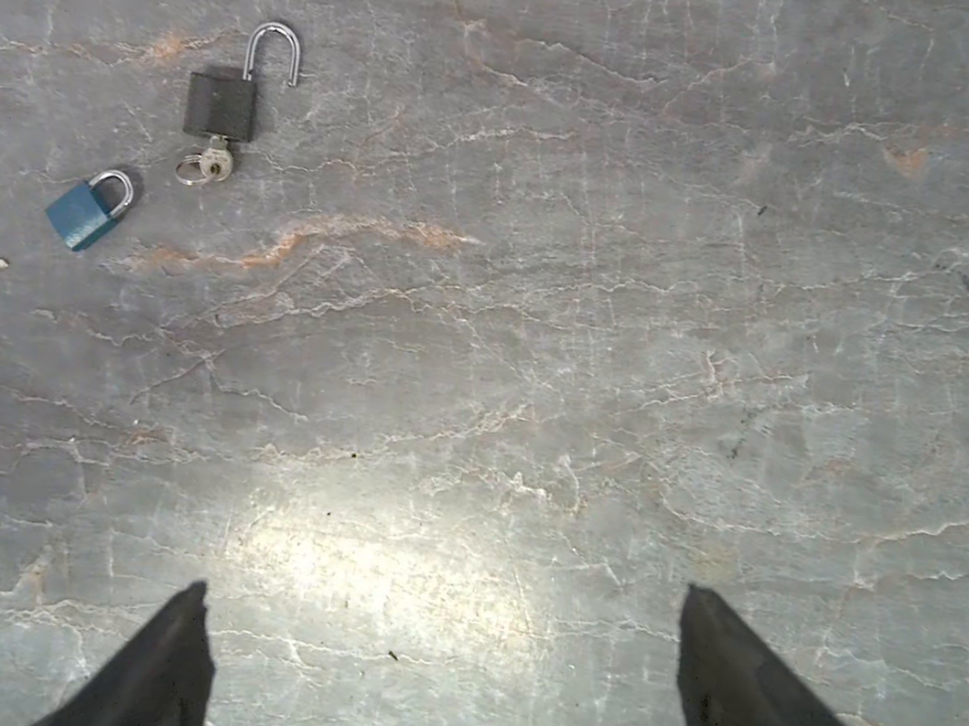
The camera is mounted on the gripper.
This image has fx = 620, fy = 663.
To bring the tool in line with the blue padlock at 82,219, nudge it left.
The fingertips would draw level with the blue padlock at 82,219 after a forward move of 22.6 cm.
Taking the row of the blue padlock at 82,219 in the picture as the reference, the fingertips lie below it.
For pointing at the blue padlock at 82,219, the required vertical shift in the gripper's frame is down.
